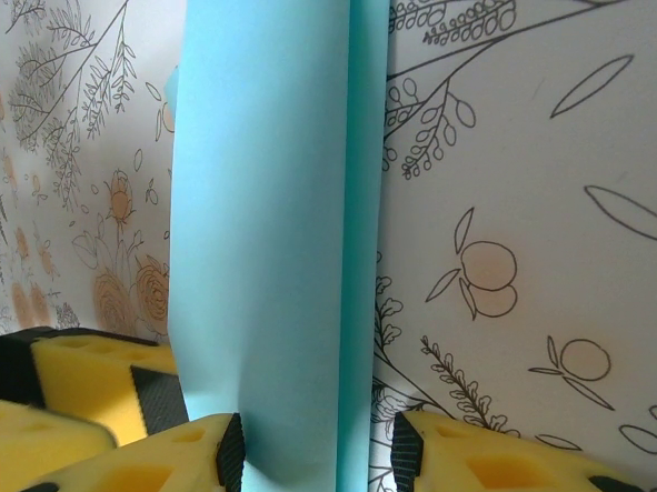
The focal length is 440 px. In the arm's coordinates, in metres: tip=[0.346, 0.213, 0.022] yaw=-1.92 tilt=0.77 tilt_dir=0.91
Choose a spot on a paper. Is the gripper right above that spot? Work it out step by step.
Paper: pixel (268, 222)
Where the gripper would land: (321, 431)
Error right in the picture ≈ -0.004 m
Error up in the picture ≈ 0.046 m
Picture right, in the arm's axes = (cos(yaw), sin(yaw)) = (cos(-1.92), sin(-1.92)) = (-0.342, -0.940)
Picture up, in the arm's axes = (-sin(yaw), cos(yaw)) = (0.940, -0.342)
Move = error right * picture right + error up * picture up = -0.004 * (-0.342, -0.940) + 0.046 * (0.940, -0.342) = (0.045, -0.012) m
New position = tip + move = (0.346, 0.213) + (0.045, -0.012) = (0.391, 0.201) m
Length of the move = sqrt(0.045^2 + (-0.012)^2) = 0.047 m
Lined up (within 0.02 m)? 0.047 >= 0.02, so no
